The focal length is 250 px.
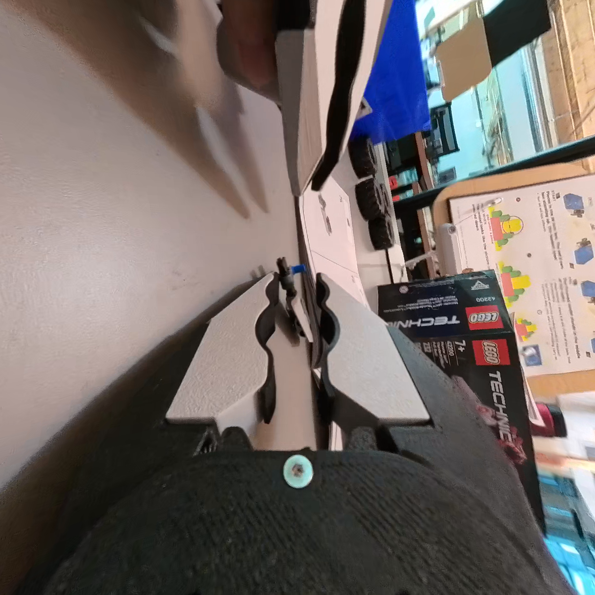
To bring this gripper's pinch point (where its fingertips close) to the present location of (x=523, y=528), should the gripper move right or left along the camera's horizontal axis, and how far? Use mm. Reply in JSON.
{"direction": "right", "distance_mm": 41}

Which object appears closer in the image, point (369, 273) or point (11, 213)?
point (11, 213)

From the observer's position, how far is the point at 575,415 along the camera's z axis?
15.811ft

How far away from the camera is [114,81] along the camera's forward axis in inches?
3.80

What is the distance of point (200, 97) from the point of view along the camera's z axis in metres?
0.133

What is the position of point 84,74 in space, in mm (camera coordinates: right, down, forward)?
(-75, -79, 88)

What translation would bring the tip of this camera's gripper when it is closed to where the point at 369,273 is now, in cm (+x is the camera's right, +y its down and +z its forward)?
(10.1, -1.9, 19.6)

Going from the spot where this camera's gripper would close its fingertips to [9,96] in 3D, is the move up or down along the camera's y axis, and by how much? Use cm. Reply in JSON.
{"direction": "up", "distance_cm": 4.3}

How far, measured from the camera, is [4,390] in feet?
0.205

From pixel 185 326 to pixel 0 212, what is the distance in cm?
6.1

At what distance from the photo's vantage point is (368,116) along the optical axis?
0.312 metres

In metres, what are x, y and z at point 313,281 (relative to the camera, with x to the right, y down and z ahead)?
(0.012, -0.012, 0.189)

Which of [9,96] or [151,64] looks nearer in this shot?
[9,96]

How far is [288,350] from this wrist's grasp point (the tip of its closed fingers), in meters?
0.051

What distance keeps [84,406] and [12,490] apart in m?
0.021

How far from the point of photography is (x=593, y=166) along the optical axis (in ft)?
11.615

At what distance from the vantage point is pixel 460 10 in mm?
4406

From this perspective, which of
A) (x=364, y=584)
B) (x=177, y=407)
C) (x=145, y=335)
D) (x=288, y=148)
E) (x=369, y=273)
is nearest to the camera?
(x=364, y=584)

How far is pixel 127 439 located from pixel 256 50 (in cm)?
14.5

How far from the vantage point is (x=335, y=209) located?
267mm

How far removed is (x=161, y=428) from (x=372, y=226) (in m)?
0.380

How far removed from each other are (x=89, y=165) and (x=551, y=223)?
0.543 meters

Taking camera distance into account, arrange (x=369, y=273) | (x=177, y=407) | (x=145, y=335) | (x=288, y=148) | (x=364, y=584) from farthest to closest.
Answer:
(x=369, y=273)
(x=288, y=148)
(x=145, y=335)
(x=177, y=407)
(x=364, y=584)

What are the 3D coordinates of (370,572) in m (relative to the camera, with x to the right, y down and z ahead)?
(0.011, 0.042, 0.038)

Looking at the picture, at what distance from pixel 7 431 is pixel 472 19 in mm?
2218

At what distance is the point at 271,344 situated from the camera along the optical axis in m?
0.151

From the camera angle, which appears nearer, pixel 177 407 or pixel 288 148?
pixel 177 407
